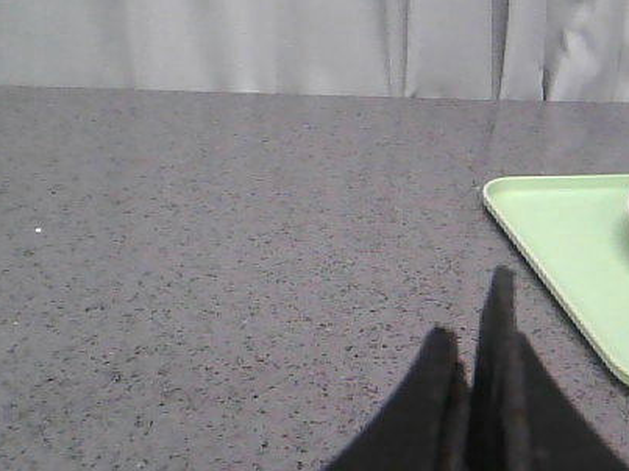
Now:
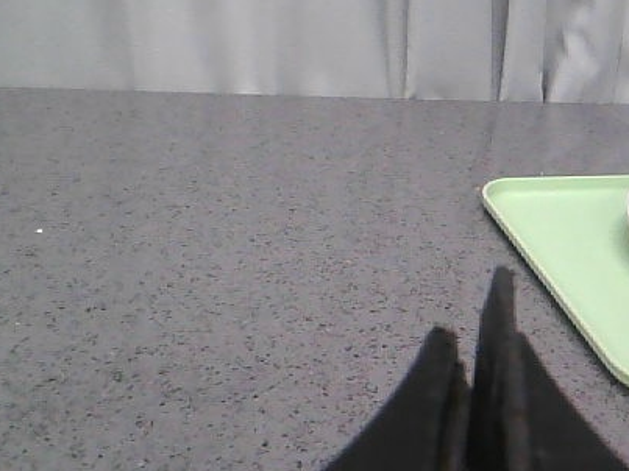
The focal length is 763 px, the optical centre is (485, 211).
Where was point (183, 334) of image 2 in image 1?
[182, 334]
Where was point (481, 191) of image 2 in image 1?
[481, 190]
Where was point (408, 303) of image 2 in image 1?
[408, 302]
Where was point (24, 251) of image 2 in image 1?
[22, 251]
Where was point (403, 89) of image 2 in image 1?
[403, 88]
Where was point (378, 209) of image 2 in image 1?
[378, 209]
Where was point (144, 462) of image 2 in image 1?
[143, 463]
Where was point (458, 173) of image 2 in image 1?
[458, 173]
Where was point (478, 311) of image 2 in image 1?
[478, 310]
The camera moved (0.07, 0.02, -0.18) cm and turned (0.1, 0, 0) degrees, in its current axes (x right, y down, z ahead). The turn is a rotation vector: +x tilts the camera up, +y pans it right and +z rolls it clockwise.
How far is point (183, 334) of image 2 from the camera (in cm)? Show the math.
Same point in image 1: (182, 334)
Lens distortion: small
Corrected for the turn = (182, 334) rotated by (-0.1, 0, 0) degrees = (182, 335)
Parallax in x = 182 - 183 = -1 px, too small to triangulate
Depth by eye: about 40.2 cm
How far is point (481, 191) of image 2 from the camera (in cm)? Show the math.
Same point in image 1: (481, 190)
Lens distortion: small
Corrected for the turn = (481, 190) rotated by (-0.1, 0, 0) degrees = (481, 191)
Parallax in x = 481 - 481 = 0 px, too small to triangulate
Depth by eye: about 61.9 cm
